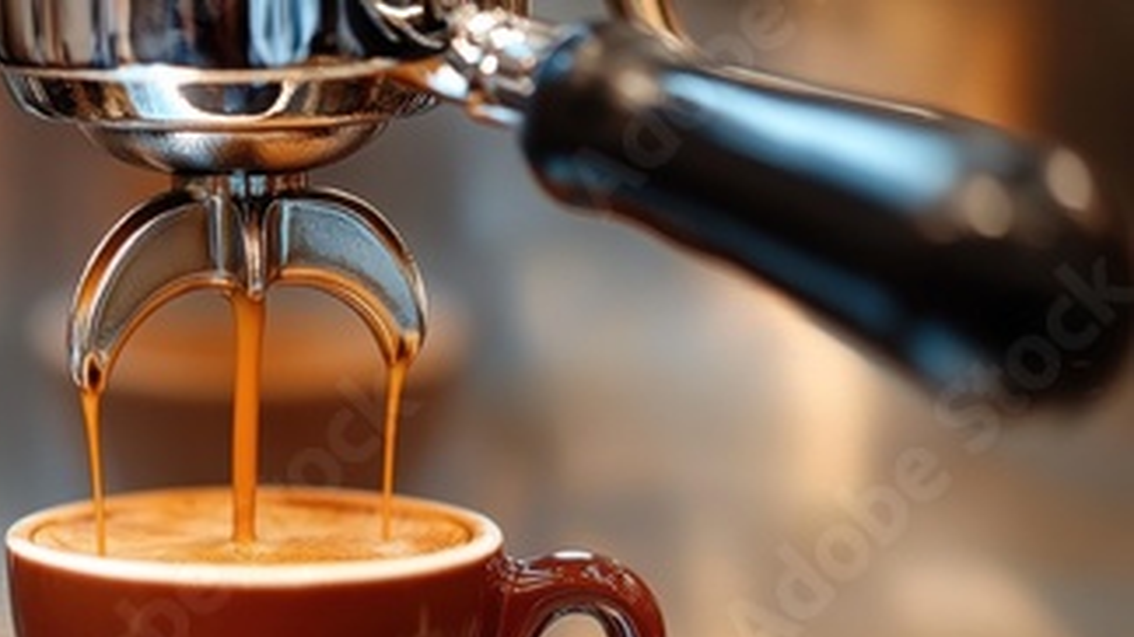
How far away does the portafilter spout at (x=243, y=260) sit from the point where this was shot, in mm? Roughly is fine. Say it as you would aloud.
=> four hundred ninety millimetres
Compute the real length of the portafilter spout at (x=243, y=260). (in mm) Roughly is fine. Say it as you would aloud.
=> forty-one millimetres
